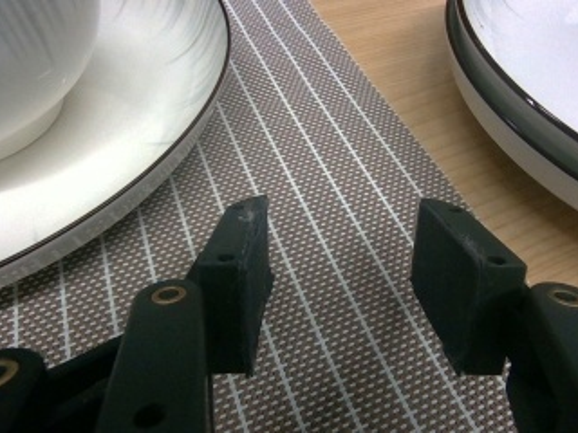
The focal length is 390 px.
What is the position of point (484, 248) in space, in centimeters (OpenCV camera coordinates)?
(3.6, 0.6, 7.0)

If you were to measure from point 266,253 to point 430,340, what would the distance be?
0.167ft

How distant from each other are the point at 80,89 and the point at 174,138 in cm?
5.0

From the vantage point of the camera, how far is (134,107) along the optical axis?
148 millimetres

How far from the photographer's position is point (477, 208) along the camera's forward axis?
128 mm

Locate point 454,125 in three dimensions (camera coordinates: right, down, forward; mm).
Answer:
(64, -36, 150)

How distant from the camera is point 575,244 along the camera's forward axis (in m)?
0.119

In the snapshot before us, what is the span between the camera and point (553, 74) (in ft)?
0.481

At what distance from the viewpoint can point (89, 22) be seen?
11.4 centimetres

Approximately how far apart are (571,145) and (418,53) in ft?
0.337

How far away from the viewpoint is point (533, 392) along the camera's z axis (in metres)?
0.058

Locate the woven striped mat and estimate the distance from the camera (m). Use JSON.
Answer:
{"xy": [320, 181], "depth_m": 0.136}

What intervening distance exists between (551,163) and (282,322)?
0.271 ft

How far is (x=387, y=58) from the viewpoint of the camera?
0.174 m

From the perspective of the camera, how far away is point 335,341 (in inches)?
4.14

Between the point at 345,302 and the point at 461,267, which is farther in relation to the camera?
the point at 345,302

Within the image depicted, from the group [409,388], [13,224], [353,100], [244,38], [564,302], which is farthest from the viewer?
[244,38]

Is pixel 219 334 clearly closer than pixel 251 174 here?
Yes
